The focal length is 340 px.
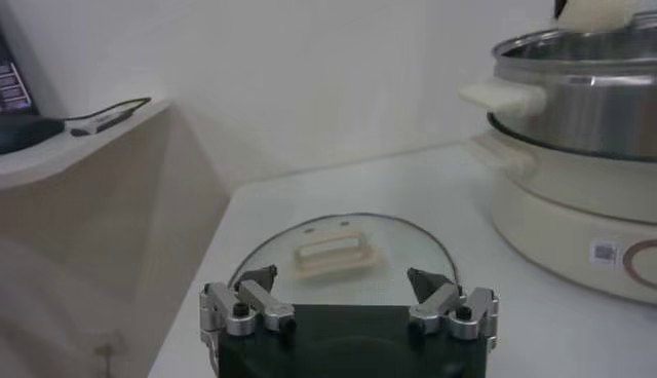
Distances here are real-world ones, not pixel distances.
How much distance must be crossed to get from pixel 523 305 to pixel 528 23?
513 mm

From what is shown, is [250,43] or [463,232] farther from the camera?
[250,43]

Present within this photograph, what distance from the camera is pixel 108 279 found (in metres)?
0.85

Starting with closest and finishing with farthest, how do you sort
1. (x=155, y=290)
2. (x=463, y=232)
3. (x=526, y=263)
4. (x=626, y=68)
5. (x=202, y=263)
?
(x=626, y=68) → (x=526, y=263) → (x=463, y=232) → (x=202, y=263) → (x=155, y=290)

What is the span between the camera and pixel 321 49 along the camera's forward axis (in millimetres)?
615

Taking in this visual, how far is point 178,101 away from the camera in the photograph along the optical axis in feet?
2.15

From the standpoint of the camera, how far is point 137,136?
0.68m

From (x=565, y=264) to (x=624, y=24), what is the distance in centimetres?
25.5

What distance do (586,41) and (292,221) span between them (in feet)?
1.51

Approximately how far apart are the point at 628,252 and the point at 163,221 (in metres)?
0.81

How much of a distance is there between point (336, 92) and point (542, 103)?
41.7cm

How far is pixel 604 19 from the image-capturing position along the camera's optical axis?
0.34 metres

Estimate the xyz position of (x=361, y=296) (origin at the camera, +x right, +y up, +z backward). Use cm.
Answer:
(3.6, -12.0, -38.4)

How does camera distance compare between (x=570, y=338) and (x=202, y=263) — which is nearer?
(x=570, y=338)

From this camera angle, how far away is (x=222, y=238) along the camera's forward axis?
1.796 ft

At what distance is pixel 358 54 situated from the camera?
2.030 ft

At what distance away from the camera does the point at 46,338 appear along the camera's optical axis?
94.9 centimetres

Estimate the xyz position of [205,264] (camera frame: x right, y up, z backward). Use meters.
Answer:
(-0.183, -0.108, -0.494)

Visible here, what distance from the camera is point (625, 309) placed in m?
0.31

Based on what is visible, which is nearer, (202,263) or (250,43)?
(202,263)

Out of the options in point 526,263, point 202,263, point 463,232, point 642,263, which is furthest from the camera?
point 202,263

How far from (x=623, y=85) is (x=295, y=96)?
51.0cm

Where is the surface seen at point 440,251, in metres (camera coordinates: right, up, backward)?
(0.139, -0.076, -0.423)
